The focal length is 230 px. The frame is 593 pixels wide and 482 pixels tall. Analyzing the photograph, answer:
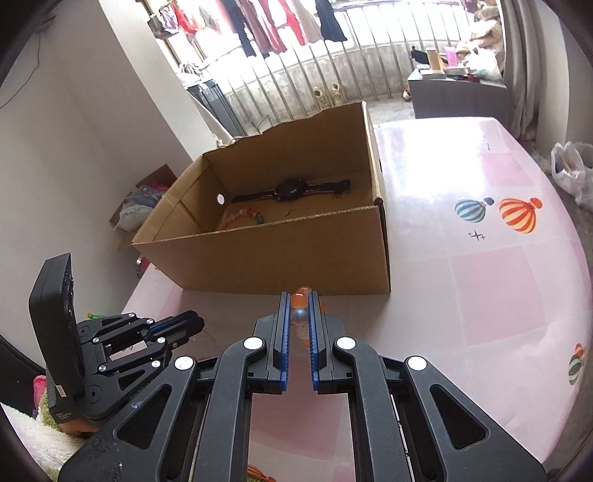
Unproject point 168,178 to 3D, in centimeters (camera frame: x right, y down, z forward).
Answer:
(-74.7, -35.5, 109.5)

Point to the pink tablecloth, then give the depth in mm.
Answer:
[481, 281], 178 mm

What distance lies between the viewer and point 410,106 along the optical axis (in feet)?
4.791

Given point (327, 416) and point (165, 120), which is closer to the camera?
point (327, 416)

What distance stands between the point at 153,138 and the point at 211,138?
352 millimetres

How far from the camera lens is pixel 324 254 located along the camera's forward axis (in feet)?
0.578

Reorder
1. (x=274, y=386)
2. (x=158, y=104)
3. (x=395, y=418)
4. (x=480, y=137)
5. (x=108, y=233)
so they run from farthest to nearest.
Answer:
(x=108, y=233), (x=158, y=104), (x=480, y=137), (x=274, y=386), (x=395, y=418)

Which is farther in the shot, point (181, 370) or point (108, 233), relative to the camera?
point (108, 233)

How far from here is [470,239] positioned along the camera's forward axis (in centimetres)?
21.2

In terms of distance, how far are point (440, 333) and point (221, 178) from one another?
423 mm

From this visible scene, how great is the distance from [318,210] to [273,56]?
6.767ft

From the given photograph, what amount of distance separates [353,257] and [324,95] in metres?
2.174

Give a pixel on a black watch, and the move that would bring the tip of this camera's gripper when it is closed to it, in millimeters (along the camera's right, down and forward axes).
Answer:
(292, 190), offset (-13, -119, 232)

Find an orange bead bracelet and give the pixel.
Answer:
[301,296]

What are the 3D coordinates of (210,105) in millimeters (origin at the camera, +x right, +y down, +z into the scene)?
(-600, -907, 1242)

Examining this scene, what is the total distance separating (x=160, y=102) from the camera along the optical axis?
790 mm

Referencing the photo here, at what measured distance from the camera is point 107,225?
3.173 ft

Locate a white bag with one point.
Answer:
(570, 170)

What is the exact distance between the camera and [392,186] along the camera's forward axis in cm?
31.3

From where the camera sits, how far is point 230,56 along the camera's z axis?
154.9 cm

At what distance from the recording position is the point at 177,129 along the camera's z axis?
907mm
